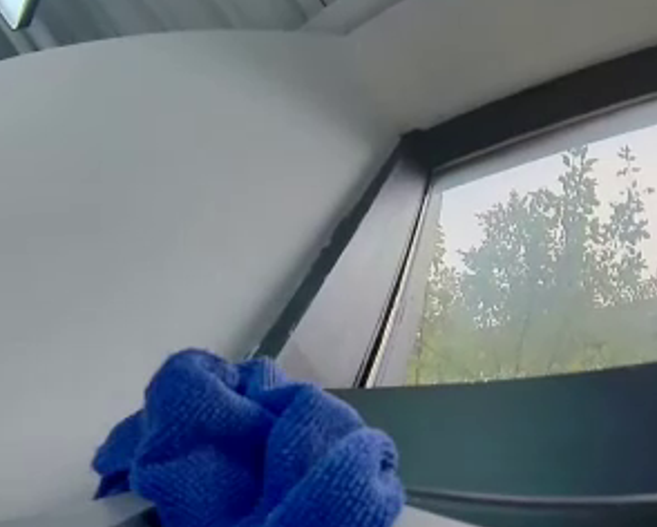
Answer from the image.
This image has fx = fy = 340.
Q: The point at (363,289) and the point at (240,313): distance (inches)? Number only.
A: 5.7
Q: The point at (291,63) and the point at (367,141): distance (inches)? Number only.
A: 8.0
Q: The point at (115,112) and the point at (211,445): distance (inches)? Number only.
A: 9.4
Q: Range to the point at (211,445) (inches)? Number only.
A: 3.1
